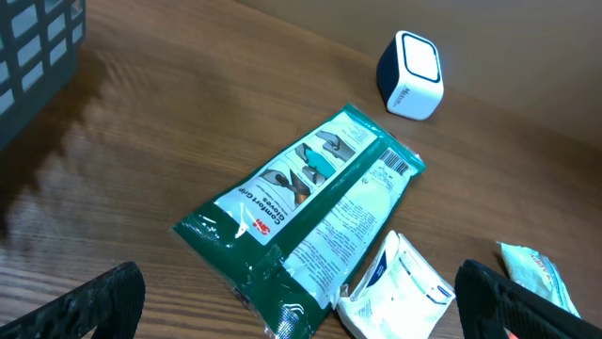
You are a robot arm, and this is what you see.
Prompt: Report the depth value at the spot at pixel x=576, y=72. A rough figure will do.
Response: The camera is 631 millimeters from the spot at pixel x=576, y=72.

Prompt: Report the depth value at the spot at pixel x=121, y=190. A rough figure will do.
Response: The camera is 251 millimeters from the spot at pixel x=121, y=190.

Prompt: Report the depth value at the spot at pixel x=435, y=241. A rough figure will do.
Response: The camera is 355 millimeters from the spot at pixel x=435, y=241.

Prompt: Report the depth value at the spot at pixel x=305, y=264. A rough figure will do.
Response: The camera is 259 millimeters from the spot at pixel x=305, y=264.

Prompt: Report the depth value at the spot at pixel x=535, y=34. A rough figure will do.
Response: The camera is 574 millimeters from the spot at pixel x=535, y=34.

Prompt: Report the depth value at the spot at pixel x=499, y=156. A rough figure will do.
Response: The camera is 554 millimeters from the spot at pixel x=499, y=156.

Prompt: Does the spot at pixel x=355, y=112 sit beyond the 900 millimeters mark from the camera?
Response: No.

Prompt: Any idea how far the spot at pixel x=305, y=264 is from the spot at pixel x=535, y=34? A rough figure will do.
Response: Close to 639 millimeters.

